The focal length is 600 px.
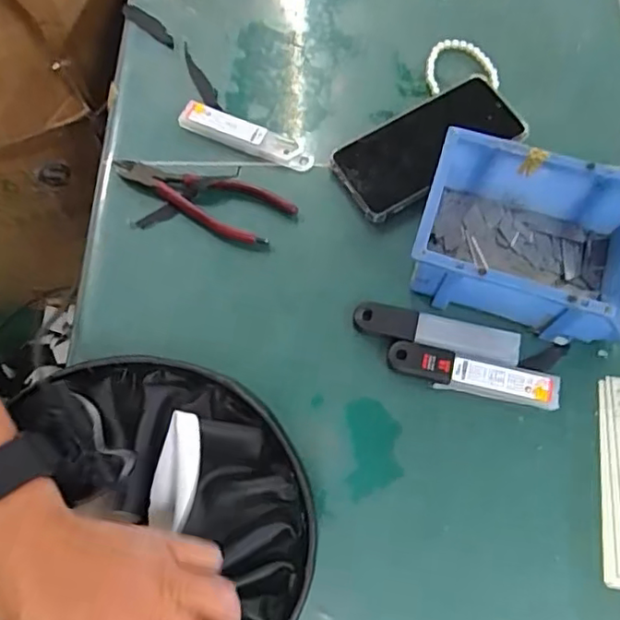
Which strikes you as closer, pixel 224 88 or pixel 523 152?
pixel 523 152

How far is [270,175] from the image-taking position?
533mm

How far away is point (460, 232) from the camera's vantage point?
1.650 feet

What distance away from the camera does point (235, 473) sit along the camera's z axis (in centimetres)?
38.4

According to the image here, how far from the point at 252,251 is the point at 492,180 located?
0.207 meters

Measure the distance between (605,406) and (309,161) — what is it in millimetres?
315

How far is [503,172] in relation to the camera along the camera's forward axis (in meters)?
0.477

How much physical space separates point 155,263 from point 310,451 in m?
0.205

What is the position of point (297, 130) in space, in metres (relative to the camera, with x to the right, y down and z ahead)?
(-0.011, -0.165, 0.552)

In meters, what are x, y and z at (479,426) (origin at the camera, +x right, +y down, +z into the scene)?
(0.128, 0.088, 0.451)

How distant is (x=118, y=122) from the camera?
0.549m

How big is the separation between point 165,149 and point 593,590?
0.486 meters

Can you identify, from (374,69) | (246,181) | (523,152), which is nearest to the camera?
(523,152)

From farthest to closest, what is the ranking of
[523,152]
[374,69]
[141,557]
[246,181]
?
[374,69], [246,181], [523,152], [141,557]

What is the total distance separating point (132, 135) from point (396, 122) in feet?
0.784

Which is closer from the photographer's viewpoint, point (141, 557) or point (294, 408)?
point (141, 557)

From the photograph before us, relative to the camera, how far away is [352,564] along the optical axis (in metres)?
0.417

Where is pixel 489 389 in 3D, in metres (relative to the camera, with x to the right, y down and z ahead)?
(0.136, 0.060, 0.454)

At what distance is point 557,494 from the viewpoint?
0.436 meters

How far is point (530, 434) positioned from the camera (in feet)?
1.471

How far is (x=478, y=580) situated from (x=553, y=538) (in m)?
0.063

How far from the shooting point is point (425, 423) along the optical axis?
17.90 inches
